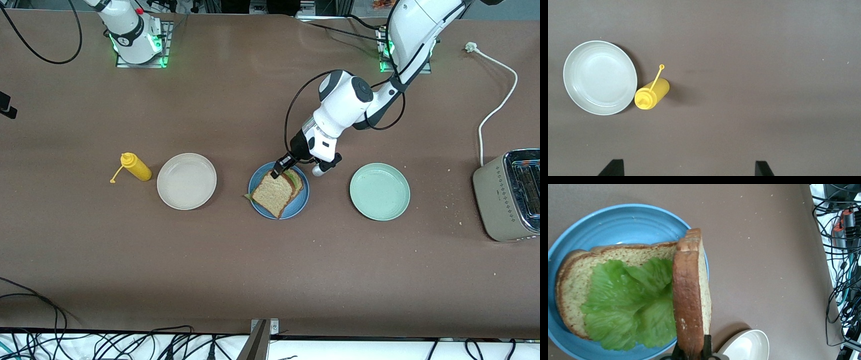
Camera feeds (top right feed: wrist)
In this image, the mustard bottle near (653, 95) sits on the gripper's left.
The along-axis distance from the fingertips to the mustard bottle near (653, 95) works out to 29.7 centimetres.
